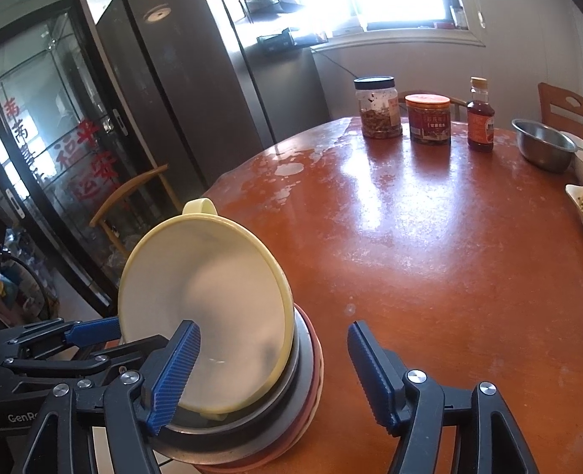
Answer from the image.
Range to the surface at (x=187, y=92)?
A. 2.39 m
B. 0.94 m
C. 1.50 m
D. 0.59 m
B.
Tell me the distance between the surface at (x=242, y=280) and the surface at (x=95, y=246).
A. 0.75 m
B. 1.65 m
B.
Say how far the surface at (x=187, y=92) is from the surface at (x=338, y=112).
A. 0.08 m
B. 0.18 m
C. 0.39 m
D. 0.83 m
D.
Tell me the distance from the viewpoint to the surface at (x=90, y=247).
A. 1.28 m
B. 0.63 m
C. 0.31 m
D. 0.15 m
A.
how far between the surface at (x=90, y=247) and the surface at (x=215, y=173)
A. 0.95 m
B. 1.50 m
A.
